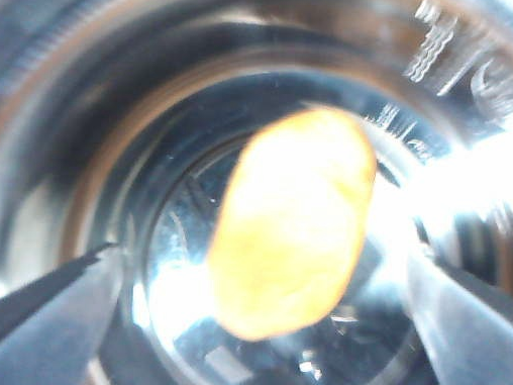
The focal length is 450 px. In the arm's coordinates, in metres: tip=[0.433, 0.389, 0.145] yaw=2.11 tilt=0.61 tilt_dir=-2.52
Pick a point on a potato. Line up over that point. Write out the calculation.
Potato: at (290, 224)
Spot straight below the gripper: (272, 255)
Error right in the image ≈ 0.005 m
Error up in the image ≈ 0.011 m
Image right, in the arm's axes = (cos(yaw), sin(yaw)) = (cos(2.11), sin(2.11)) = (-0.513, 0.858)
Image up, in the arm's axes = (-sin(yaw), cos(yaw)) = (-0.858, -0.513)
Move = error right * image right + error up * image up = 0.005 * (-0.513, 0.858) + 0.011 * (-0.858, -0.513) = (-0.012, -0.001) m
Target = tip + move = (0.433, 0.389) + (-0.012, -0.001) = (0.421, 0.388) m
Distance to move = sqrt((-0.012)^2 + (-0.001)^2) = 0.012 m
Lined up to begin with (within 0.02 m)? 0.012 < 0.02, so yes
